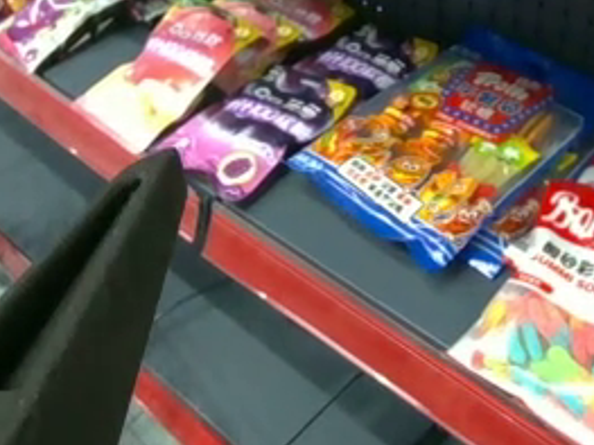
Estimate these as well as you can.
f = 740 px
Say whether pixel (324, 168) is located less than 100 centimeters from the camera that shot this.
yes
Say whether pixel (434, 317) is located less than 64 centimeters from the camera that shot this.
yes
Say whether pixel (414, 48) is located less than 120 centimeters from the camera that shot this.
yes
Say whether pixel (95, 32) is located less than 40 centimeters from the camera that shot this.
no
